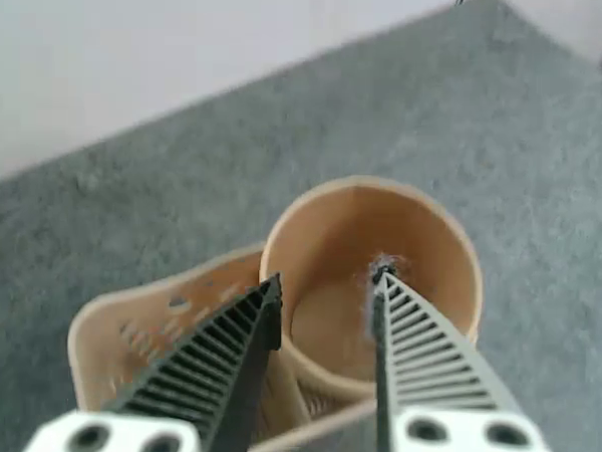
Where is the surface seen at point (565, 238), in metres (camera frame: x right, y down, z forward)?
(0.224, 0.011, 0.391)

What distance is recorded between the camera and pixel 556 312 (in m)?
0.354

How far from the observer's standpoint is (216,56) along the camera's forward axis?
0.425m

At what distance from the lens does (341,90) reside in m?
0.472

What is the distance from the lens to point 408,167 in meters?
0.423

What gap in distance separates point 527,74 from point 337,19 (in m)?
0.217

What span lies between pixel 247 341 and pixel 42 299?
0.954ft

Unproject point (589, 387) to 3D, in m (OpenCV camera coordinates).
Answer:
(0.204, 0.114, 0.326)

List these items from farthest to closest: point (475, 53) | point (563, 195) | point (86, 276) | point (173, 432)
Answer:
point (475, 53)
point (563, 195)
point (86, 276)
point (173, 432)

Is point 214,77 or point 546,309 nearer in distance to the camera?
point 546,309

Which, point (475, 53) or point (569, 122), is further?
point (475, 53)

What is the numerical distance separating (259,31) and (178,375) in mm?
402

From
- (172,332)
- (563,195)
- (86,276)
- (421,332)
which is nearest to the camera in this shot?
(421,332)

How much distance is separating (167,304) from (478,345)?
0.788 ft

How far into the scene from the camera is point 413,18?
1.790 feet

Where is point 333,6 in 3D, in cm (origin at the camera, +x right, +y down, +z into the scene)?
(3.3, -22.4, 46.4)

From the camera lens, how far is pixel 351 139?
0.437 m

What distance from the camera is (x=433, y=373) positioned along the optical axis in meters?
0.091

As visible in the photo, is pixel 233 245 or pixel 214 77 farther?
pixel 214 77

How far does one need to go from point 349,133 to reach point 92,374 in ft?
1.078

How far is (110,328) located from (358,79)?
15.02 inches

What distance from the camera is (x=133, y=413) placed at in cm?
8.3

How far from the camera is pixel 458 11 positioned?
558mm
